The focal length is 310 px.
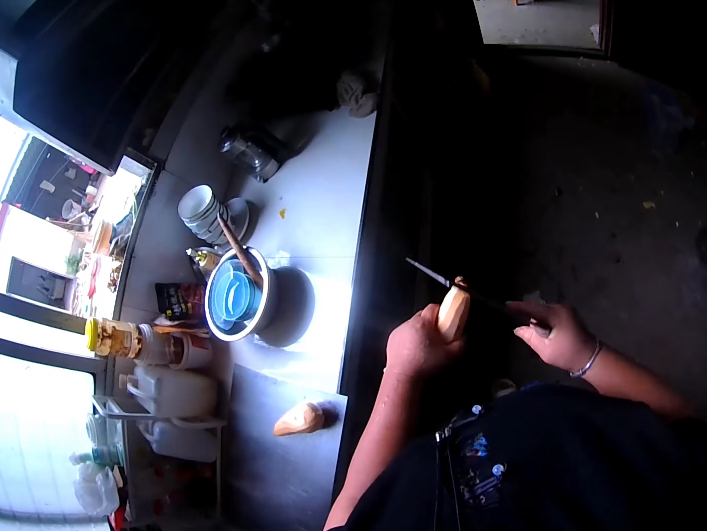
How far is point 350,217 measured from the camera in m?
0.804

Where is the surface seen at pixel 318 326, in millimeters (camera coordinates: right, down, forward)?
(-101, 174, 865)

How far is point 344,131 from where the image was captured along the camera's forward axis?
90.9 cm

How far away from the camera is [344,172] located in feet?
2.813

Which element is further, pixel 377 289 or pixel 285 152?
pixel 285 152

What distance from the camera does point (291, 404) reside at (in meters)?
0.719

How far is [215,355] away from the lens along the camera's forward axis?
2.918ft

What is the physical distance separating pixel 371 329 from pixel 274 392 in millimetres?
315

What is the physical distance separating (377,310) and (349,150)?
47.4 centimetres

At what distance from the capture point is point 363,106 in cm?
88.9

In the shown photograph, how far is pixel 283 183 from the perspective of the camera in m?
0.956

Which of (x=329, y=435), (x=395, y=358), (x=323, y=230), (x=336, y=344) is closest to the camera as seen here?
(x=395, y=358)

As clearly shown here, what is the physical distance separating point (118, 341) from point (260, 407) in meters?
0.436

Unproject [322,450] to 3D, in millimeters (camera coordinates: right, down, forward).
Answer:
(-78, 438, 637)

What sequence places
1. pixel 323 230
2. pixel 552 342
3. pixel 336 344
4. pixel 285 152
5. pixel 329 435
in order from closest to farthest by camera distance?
pixel 552 342 < pixel 329 435 < pixel 336 344 < pixel 323 230 < pixel 285 152

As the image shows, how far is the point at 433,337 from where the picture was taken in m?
0.400

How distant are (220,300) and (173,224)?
0.344m

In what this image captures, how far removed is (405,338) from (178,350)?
74.2cm

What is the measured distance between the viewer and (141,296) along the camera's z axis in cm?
76.8

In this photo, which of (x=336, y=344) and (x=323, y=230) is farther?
(x=323, y=230)

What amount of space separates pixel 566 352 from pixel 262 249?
2.726 feet

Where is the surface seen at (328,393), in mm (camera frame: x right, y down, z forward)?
(-60, 297, 676)

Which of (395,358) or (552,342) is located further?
(395,358)
